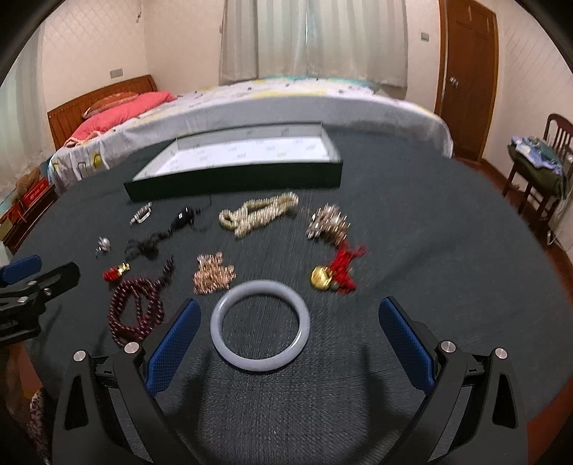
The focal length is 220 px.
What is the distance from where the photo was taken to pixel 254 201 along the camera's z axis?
0.790 ft

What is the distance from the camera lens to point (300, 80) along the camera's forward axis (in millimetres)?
1470

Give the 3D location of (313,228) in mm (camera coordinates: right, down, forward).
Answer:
(22, -11, 205)

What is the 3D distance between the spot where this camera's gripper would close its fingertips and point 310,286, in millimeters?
41

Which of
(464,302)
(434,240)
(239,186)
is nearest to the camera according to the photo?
(464,302)

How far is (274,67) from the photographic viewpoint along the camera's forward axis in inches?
56.55

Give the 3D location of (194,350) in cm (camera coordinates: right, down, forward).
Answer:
(-6.6, 7.8, 13.0)

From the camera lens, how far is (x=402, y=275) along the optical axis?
168 mm

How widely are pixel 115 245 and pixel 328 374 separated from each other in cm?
27.1

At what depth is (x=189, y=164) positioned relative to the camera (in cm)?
35.6

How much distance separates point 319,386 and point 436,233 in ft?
0.639

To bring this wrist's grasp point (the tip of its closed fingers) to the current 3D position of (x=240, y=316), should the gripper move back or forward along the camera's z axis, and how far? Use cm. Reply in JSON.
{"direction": "forward", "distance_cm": 2.1}

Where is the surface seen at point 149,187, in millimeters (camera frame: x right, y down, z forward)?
(-207, -76, 269)

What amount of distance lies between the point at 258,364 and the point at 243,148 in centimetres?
37.5

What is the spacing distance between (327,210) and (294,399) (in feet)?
0.543

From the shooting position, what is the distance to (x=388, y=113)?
0.500m

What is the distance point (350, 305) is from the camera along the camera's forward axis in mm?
153

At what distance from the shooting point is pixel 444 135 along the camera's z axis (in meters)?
0.494

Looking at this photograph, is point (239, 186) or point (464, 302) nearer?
point (464, 302)

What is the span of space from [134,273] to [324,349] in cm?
19.1

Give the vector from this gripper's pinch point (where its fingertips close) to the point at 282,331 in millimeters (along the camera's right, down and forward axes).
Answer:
(-6, 27, 12)

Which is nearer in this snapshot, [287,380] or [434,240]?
[287,380]

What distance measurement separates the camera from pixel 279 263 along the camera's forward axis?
186mm

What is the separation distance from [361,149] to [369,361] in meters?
0.381

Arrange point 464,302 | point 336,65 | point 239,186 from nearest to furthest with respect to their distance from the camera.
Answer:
1. point 464,302
2. point 239,186
3. point 336,65

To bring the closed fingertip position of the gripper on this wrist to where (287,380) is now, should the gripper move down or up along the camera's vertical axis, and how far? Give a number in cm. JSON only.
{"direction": "down", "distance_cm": 5.1}

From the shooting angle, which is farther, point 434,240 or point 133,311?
point 434,240
